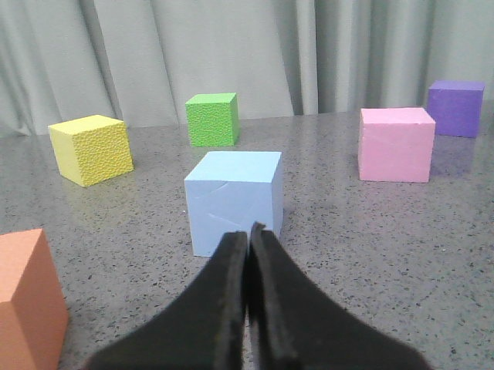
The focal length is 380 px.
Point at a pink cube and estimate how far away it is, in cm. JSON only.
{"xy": [397, 135], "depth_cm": 35.4}
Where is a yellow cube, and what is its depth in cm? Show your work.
Pixel: (91, 148)
Edge pixels: (56, 158), (128, 142)
Apparent span = sqrt((128 - 56)^2 + (158 - 142)^2) = 74 px
Physical span ≈ 8.2 cm
Distance = focal length * physical span / apparent span = 380 * 8.2 / 74 = 42.1 cm
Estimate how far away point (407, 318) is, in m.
0.208
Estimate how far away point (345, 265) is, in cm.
25.4
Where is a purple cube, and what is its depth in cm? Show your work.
Pixel: (455, 100)
Edge pixels: (452, 135), (457, 81)
Apparent span = sqrt((457 - 452)^2 + (135 - 81)^2) = 54 px
Physical span ≈ 7.1 cm
Distance = focal length * physical span / apparent span = 380 * 7.1 / 54 = 50.0 cm
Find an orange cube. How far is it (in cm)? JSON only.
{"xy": [33, 310], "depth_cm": 17.2}
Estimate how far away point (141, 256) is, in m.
0.280
